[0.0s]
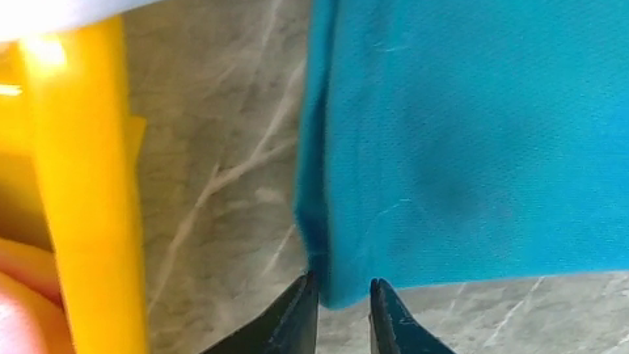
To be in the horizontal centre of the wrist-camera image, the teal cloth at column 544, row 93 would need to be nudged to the left.
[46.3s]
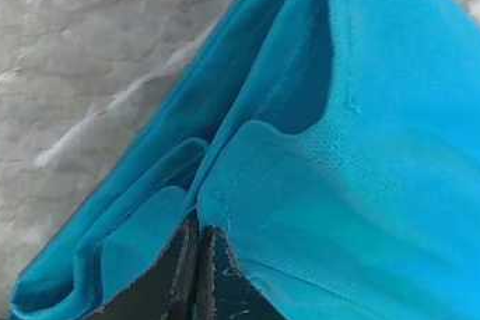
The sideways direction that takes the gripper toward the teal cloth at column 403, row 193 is right.
